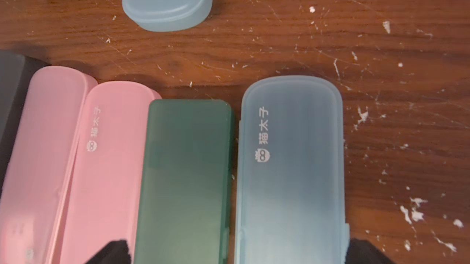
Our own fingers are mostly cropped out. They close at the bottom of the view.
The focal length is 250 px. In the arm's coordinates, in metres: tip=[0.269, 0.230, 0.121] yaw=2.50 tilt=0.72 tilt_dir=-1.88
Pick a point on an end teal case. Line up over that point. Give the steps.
End teal case: pixel (291, 225)
Spot straight below the gripper: (260, 217)
Error right in the picture ≈ 0.020 m
Error up in the picture ≈ -0.004 m
Picture right, in the arm's axes = (cos(yaw), sin(yaw)) = (cos(2.50), sin(2.50)) = (-0.801, 0.598)
Picture up, in the arm's axes = (-sin(yaw), cos(yaw)) = (-0.598, -0.801)
Move = error right × picture right + error up × picture up = 0.020 × (-0.801, 0.598) + (-0.004) × (-0.598, -0.801) = (-0.014, 0.015) m
New position = tip + move = (0.269, 0.230) + (-0.014, 0.015) = (0.255, 0.245) m
Distance to move = √((-0.014)² + 0.015²) = 0.021 m
Lined up before moving (within 0.02 m)? 0.021 ≥ 0.02, so no
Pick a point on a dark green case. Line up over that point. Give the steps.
Dark green case: pixel (185, 191)
Spot straight below the gripper: (260, 217)
Error right in the picture ≈ -0.057 m
Error up in the picture ≈ 0.016 m
Picture right, in the arm's axes = (cos(yaw), sin(yaw)) = (cos(2.50), sin(2.50)) = (-0.801, 0.598)
Picture up, in the arm's axes = (-sin(yaw), cos(yaw)) = (-0.598, -0.801)
Move = error right × picture right + error up × picture up = -0.057 × (-0.801, 0.598) + 0.016 × (-0.598, -0.801) = (0.036, -0.047) m
New position = tip + move = (0.269, 0.230) + (0.036, -0.047) = (0.305, 0.183) m
Distance to move = √(0.036² + (-0.047)²) = 0.059 m
Lined up before moving (within 0.02 m)? 0.059 ≥ 0.02, so no
